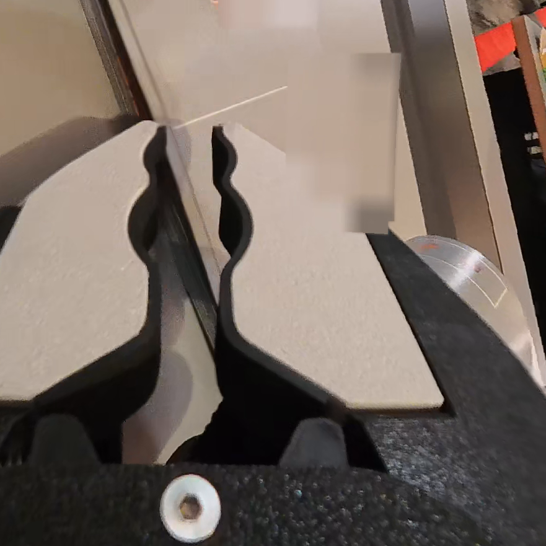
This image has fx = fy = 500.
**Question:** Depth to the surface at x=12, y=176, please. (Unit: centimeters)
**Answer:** 12 centimeters

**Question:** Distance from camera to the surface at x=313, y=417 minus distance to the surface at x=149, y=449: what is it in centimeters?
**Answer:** -8 centimeters

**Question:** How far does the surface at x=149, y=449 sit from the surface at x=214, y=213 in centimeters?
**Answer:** 7 centimeters

